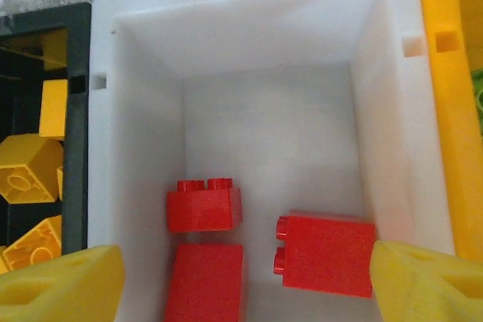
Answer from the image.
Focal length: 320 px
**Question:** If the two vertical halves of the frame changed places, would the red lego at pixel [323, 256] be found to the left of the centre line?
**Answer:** Yes.

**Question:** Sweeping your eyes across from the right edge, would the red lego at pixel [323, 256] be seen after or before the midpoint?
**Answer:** Before.

